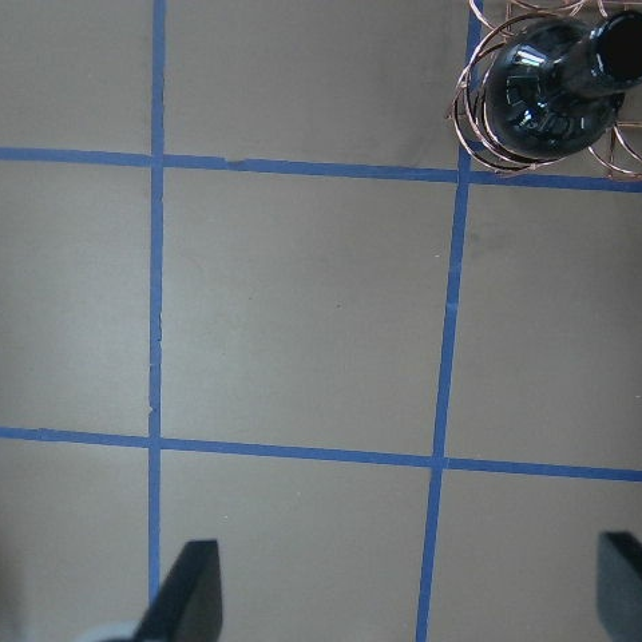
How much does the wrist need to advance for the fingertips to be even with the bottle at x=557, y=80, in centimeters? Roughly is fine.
14 centimetres more.
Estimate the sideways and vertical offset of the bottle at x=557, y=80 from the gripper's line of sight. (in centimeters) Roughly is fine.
The offset is 8 centimetres to the right and 16 centimetres up.
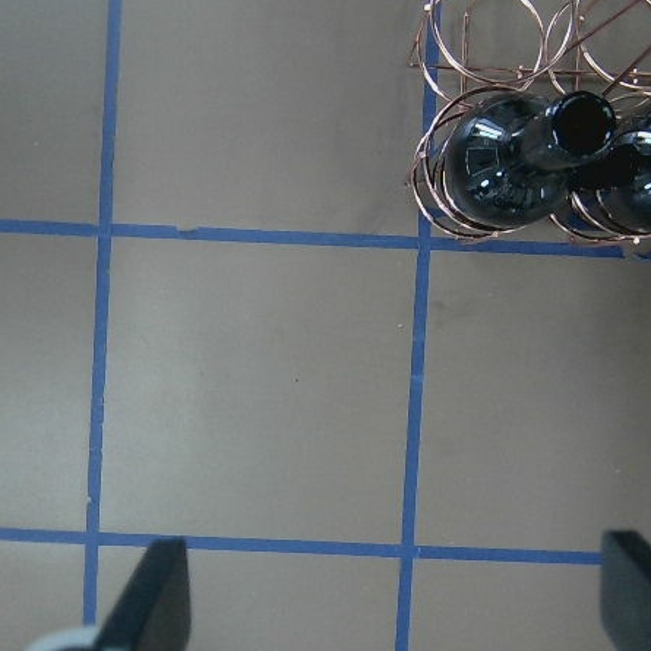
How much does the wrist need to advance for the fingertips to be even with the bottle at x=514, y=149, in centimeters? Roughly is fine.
17 centimetres more.
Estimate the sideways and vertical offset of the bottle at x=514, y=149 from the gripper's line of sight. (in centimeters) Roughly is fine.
The offset is 7 centimetres to the right and 11 centimetres up.
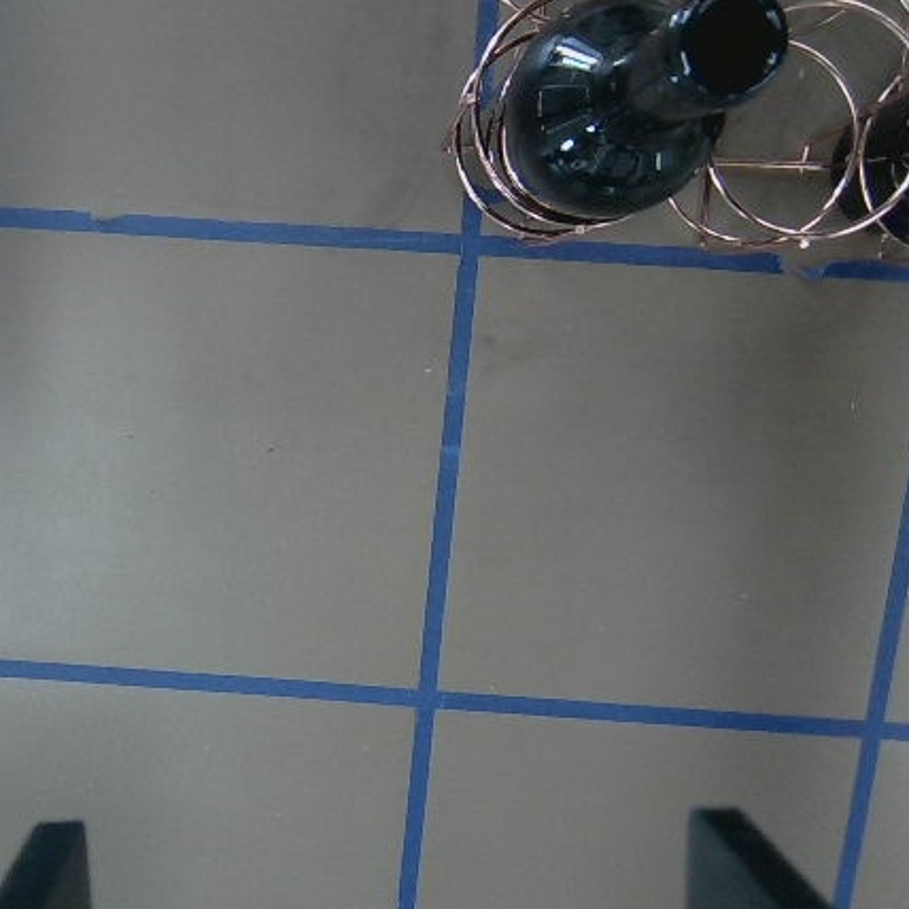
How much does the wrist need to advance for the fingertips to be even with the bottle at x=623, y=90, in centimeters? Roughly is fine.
13 centimetres more.
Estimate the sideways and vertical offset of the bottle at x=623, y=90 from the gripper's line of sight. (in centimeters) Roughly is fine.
The offset is 8 centimetres to the right and 16 centimetres up.
